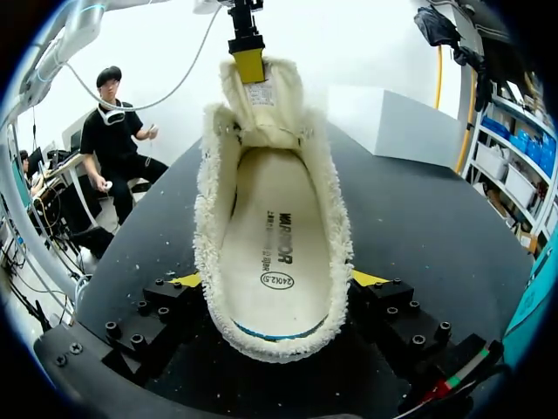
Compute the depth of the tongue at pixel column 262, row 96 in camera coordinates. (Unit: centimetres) 14
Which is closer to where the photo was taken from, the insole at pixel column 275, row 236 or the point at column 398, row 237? insole at pixel column 275, row 236
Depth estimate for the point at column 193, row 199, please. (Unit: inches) 8
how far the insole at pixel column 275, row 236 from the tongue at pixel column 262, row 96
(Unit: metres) 0.11
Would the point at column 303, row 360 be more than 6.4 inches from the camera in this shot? no
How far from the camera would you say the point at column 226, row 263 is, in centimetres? 10
